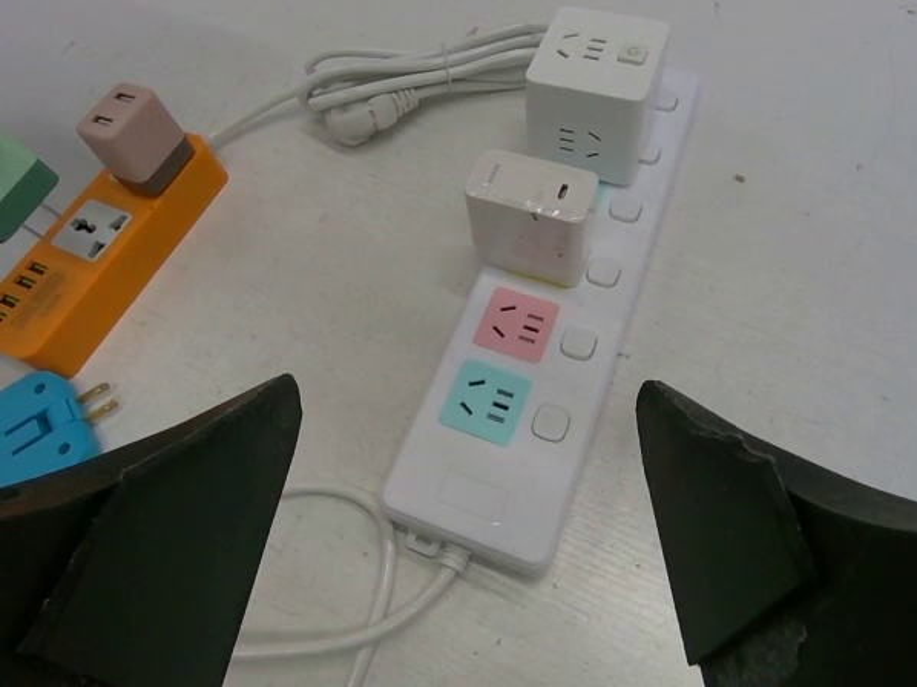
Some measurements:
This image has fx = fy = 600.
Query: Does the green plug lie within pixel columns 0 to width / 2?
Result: yes
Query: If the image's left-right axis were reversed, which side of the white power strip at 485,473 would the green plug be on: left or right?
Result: right
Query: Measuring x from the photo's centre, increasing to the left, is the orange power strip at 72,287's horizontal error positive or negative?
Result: positive
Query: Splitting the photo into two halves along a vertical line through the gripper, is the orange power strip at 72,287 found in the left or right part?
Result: left
